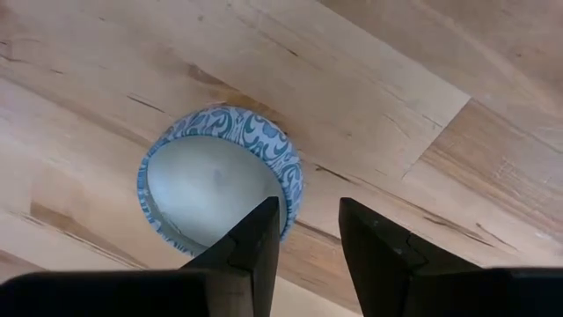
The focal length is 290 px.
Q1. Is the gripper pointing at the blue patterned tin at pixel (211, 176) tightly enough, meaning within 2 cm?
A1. No

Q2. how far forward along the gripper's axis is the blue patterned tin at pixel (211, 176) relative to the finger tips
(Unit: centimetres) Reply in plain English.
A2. Around 0.7 cm forward.

